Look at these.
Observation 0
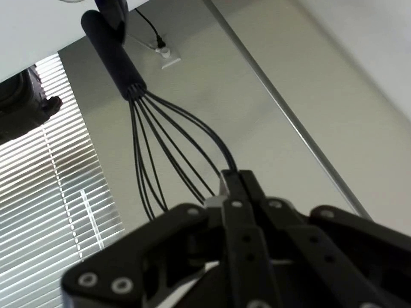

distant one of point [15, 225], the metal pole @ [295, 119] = Point [15, 225].
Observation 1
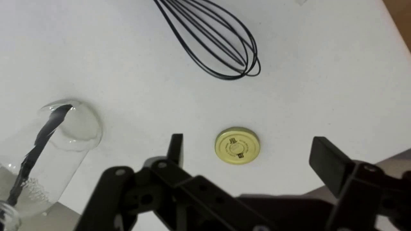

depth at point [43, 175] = 248 mm.
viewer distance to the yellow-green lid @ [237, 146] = 355 mm.
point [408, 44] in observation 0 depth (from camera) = 769 mm.
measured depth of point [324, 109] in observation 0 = 941 mm.
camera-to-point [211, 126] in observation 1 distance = 348 mm.
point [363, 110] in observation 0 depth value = 927 mm.
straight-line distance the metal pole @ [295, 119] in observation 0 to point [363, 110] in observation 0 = 445 mm.
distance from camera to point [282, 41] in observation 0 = 1023 mm.
